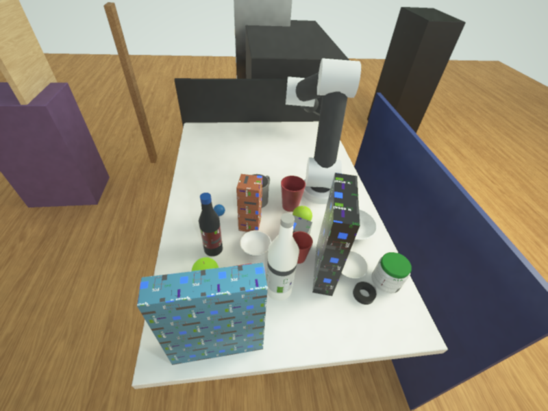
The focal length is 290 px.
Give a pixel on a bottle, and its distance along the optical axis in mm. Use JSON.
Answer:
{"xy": [282, 260], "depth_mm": 682}

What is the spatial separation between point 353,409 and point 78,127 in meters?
2.294

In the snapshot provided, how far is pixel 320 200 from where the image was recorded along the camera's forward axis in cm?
108.5

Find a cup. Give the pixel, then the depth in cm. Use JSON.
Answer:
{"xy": [303, 244], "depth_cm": 91.4}

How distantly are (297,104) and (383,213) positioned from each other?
0.717m

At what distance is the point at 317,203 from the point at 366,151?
73.0 cm

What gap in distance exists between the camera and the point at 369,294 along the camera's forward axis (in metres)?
0.839

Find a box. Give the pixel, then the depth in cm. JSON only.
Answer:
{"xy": [206, 312], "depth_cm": 53.1}

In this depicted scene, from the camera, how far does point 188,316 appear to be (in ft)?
1.744

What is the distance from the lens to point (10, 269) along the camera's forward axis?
1.734m

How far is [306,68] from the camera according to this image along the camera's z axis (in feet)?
5.053

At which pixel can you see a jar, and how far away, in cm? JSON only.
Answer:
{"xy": [391, 272], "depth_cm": 78.9}

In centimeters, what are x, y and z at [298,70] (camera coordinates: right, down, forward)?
(13.0, -72.2, 154.3)

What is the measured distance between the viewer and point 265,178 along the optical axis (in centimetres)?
105.8

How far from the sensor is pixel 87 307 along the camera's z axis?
5.224ft

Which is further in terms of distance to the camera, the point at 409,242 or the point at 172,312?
the point at 409,242

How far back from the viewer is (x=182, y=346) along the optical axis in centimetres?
62.1

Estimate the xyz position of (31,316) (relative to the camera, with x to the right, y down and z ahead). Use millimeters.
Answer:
(-1295, 594, 1542)

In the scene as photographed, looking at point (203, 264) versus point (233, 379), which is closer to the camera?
point (203, 264)

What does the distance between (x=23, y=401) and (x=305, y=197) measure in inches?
60.30

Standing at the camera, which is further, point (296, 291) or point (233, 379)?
point (233, 379)
